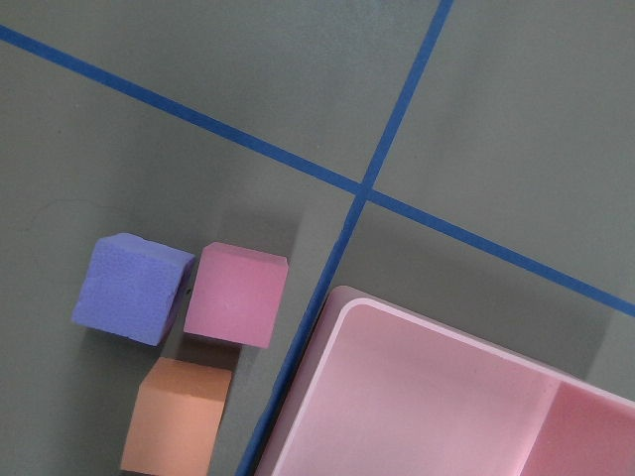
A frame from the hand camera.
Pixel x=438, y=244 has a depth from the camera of 39 cm.
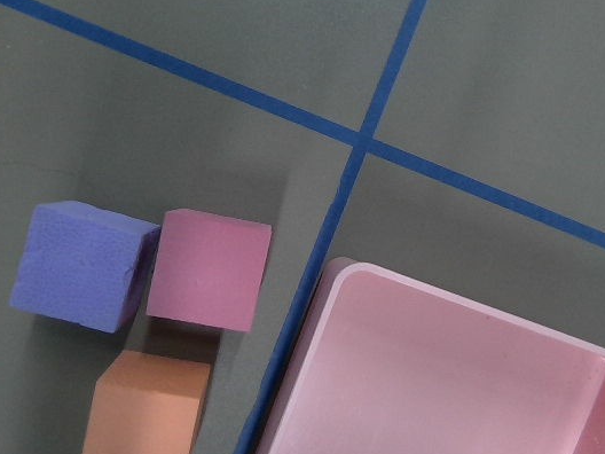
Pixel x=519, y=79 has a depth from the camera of 36 cm.
